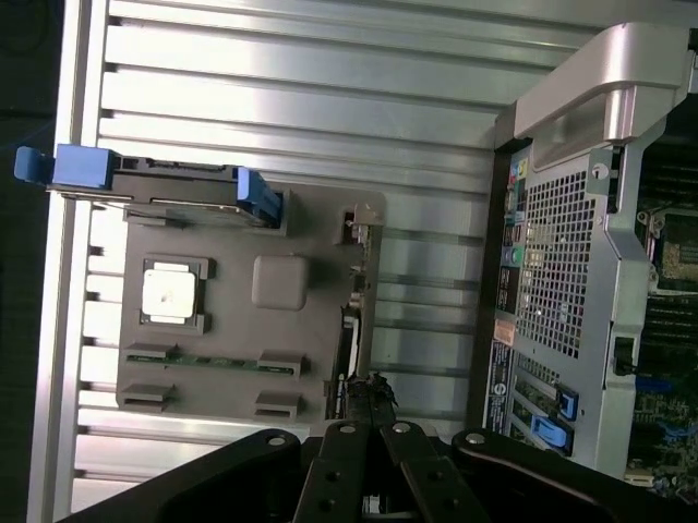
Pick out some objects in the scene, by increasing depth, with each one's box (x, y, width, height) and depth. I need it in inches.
silver computer case: [479, 23, 216, 454], 9.8 in
green RAM stick: [127, 355, 166, 21], 14.0 in

